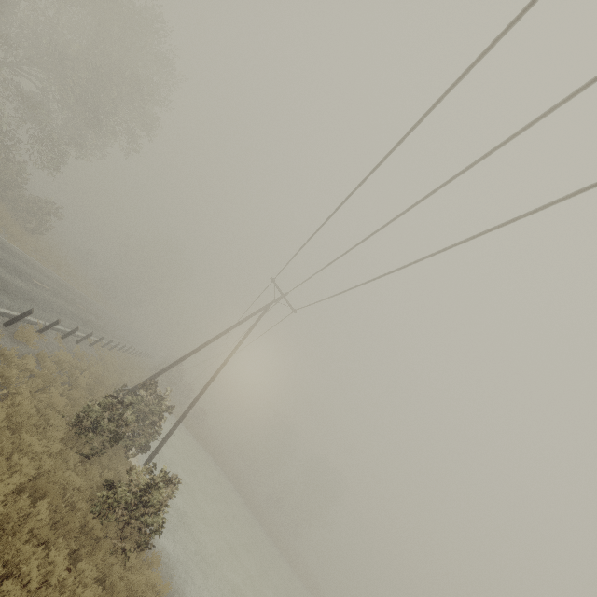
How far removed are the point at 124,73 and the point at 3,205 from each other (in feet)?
45.5

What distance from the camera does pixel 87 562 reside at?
695cm

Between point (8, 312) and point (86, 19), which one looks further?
point (86, 19)

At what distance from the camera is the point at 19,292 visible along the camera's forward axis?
14609 millimetres

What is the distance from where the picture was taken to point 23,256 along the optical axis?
2000 cm

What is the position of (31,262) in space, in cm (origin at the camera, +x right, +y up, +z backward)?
(-1861, 250, -2078)

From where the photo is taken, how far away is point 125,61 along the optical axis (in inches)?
927

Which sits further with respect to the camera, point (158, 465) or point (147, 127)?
point (147, 127)

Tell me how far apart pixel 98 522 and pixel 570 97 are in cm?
1309

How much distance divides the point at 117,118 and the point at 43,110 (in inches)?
202

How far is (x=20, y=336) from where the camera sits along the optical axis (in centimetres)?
1168

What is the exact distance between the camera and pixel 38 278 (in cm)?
1947

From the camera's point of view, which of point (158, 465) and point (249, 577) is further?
point (249, 577)

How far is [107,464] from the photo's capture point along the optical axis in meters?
11.6

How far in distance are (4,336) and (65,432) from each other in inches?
180

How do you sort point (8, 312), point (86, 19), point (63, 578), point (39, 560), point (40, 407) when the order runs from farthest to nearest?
point (86, 19), point (8, 312), point (40, 407), point (63, 578), point (39, 560)

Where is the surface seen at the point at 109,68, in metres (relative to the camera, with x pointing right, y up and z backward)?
(-14.19, 17.27, -22.42)

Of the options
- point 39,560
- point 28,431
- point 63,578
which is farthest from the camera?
point 28,431

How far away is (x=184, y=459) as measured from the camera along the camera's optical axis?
26156mm

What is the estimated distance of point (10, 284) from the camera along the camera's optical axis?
1422 centimetres

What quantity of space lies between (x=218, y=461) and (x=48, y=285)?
106 ft
